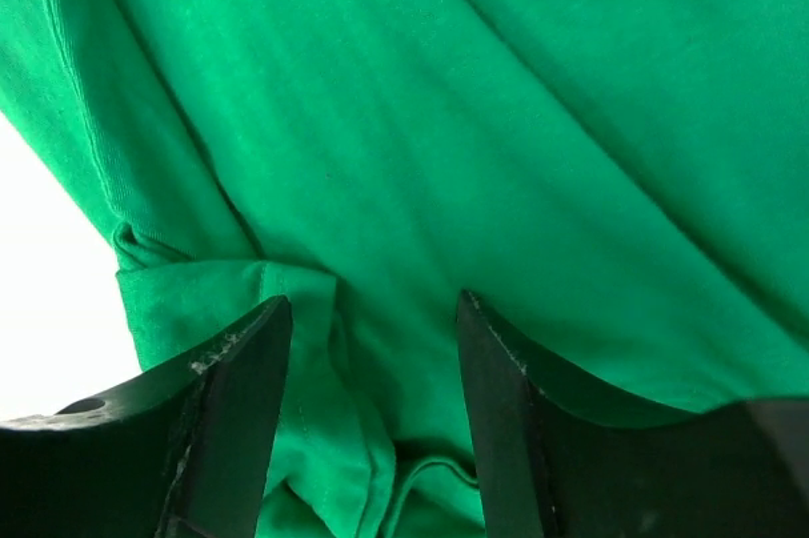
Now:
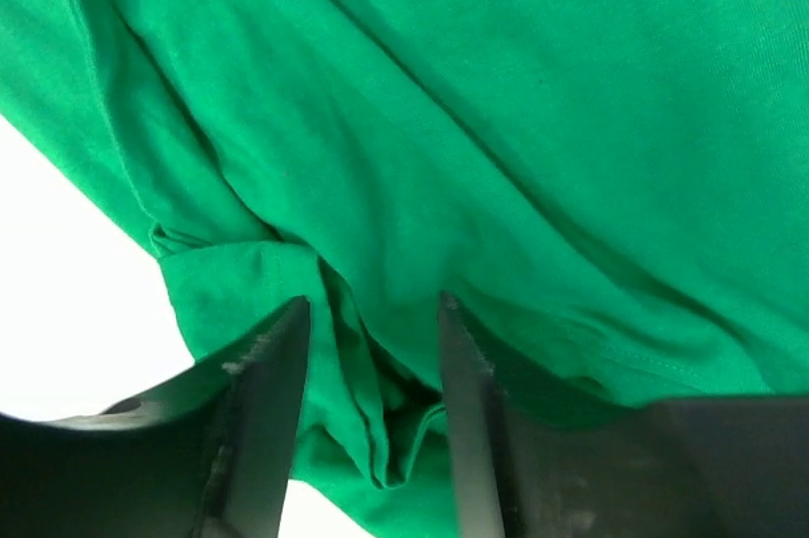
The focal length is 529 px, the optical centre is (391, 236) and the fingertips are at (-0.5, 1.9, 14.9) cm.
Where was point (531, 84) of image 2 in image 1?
[672, 47]
